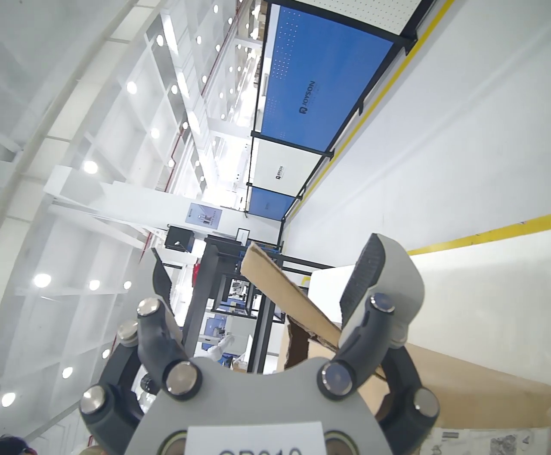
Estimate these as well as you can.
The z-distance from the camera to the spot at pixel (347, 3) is 1370 millimeters.
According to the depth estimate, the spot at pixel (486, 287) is 209 millimeters from the camera.
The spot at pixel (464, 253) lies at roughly 241 millimeters from the camera.
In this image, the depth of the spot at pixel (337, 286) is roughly 596 millimeters.
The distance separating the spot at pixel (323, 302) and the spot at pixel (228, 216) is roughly 2749 millimeters.
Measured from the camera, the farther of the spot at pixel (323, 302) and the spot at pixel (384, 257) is the spot at pixel (323, 302).
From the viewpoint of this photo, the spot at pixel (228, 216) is 3264 millimeters away.
